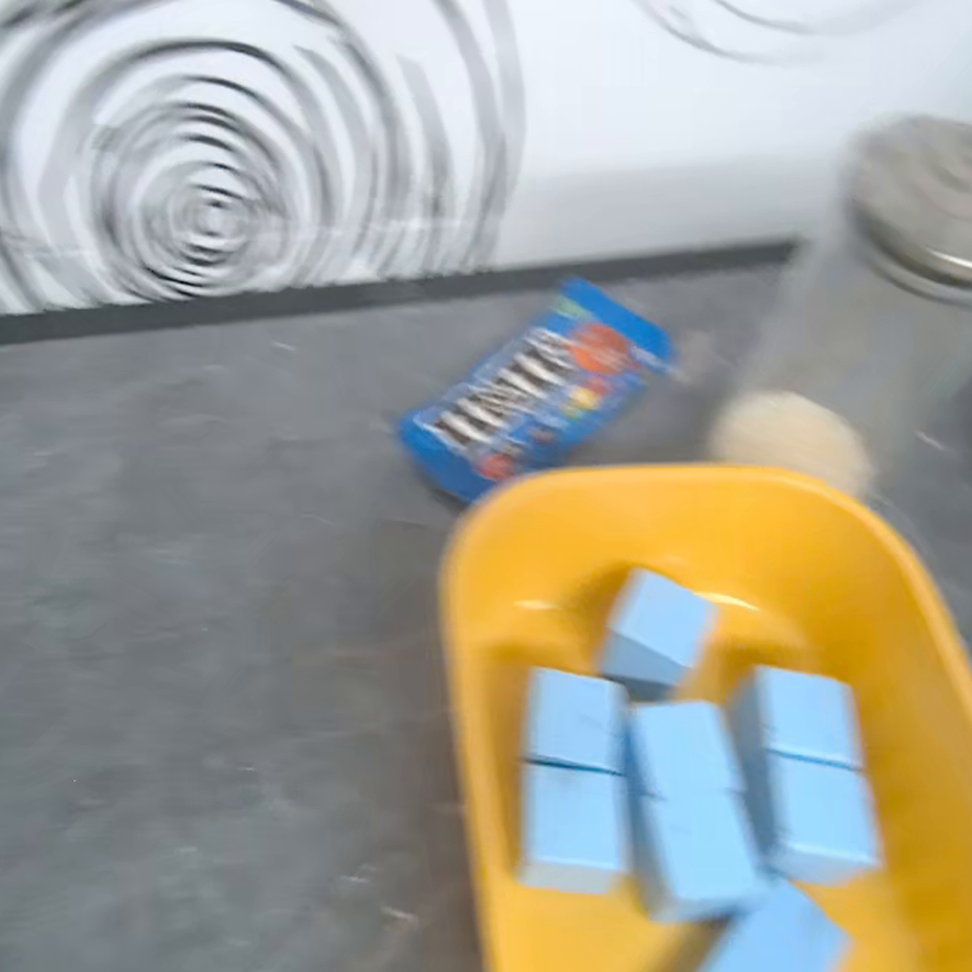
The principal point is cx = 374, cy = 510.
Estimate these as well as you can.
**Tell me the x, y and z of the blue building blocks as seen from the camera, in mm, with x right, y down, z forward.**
(103, 90, 298)

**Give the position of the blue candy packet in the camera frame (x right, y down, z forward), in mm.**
(73, -58, 422)

